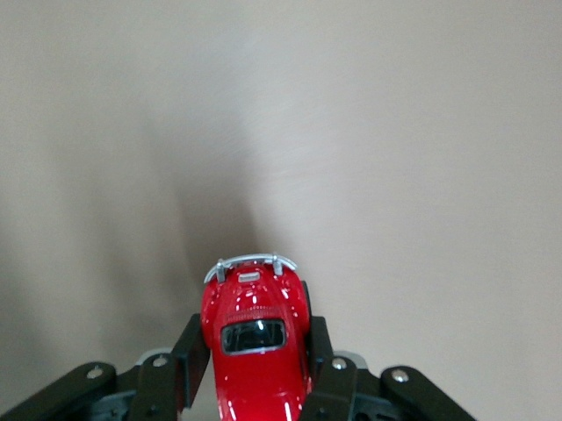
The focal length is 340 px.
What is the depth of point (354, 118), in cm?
22.9
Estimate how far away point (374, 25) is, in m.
0.224
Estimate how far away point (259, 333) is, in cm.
12.9
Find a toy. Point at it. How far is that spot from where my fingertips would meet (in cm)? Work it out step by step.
Where the fingertips would meet: at (260, 335), depth ≈ 16.4 cm
Toy: at (255, 337), depth ≈ 12.8 cm
Forward = object depth - fingertip depth = 12.8 - 16.4 = -3.6 cm
Right of the fingertips ≈ 0.1 cm
Down from the fingertips ≈ -1.2 cm
Straight-line distance = √(forward² + right² + down²) = √((-3.6)² + 0.1² + (-1.2)²) = 3.8 cm
